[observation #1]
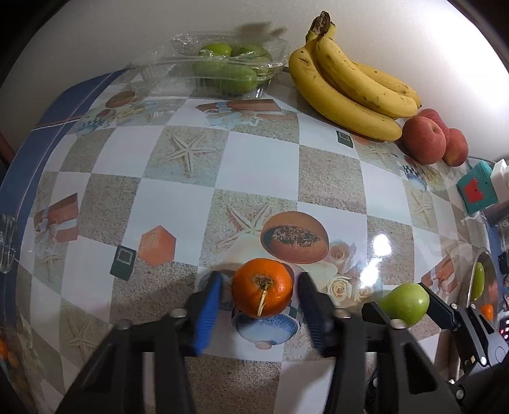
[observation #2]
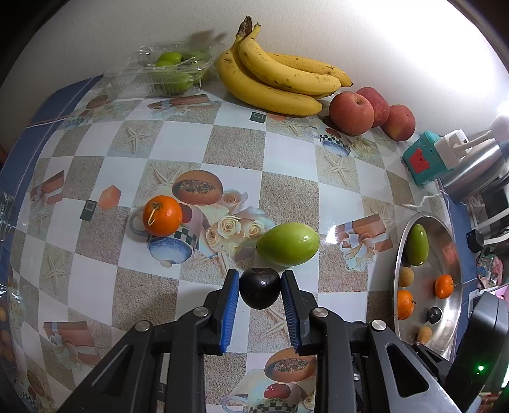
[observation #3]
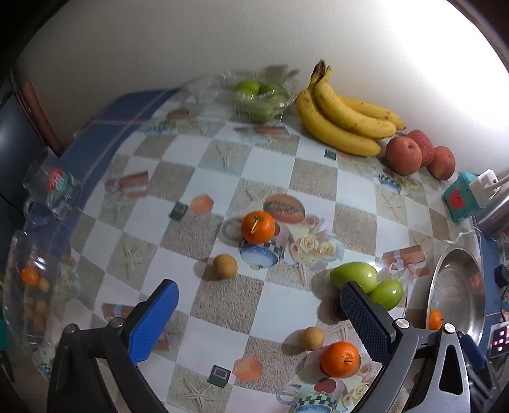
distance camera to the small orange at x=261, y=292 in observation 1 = 10.0 cm
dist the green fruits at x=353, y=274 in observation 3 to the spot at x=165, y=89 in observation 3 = 59.6 cm
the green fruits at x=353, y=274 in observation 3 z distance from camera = 17.9 cm
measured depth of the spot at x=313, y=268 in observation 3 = 21.4 cm
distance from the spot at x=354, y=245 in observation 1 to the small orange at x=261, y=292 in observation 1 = 9.4 cm
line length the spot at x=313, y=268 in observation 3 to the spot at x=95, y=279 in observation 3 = 28.5 cm
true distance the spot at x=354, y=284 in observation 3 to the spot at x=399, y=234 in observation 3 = 20.6 cm
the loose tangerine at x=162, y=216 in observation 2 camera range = 14.8 cm
